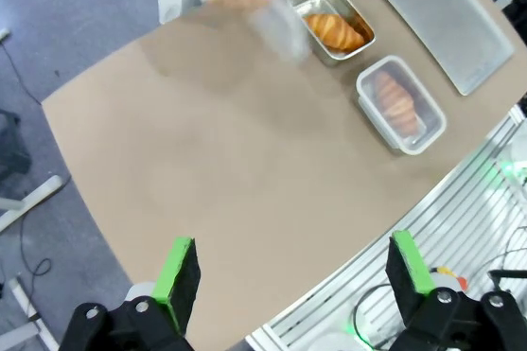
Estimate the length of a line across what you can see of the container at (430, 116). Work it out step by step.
Physical size: about 19.4 cm
Edge pixels: (370, 67), (429, 146)
Size in the image = sqrt((429 - 370)^2 + (146 - 67)^2) = 99 px
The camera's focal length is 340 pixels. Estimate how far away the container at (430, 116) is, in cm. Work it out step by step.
Depth = focal length * physical size / size in the image = 340 * 19.4 / 99 = 66.6 cm
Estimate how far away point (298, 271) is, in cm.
58.9
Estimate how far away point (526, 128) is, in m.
0.943
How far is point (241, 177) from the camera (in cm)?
60.8
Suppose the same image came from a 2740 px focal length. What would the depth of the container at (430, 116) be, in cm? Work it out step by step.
Depth = focal length * physical size / size in the image = 2740 * 19.4 / 99 = 536.9 cm
